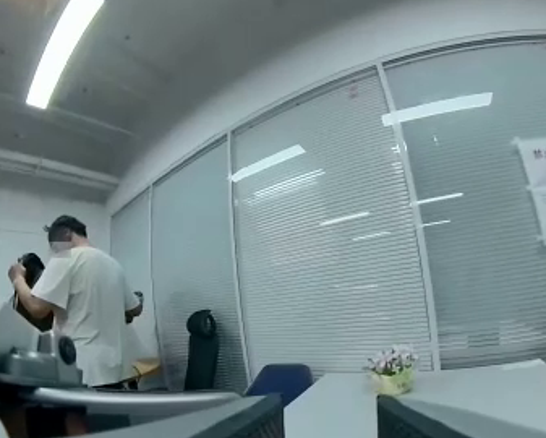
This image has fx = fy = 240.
Give me the range from the camera to pixel [172, 106]. In centimetres, please. Spell it out.
two hundred sixty-two centimetres
Give me the range from the camera to pixel [153, 115]. In centimetres, please. Spell it out.
two hundred eighty-nine centimetres
Give me the range from the camera to pixel [243, 378]. In centimetres, please. Spell it out.
one hundred thirty-three centimetres
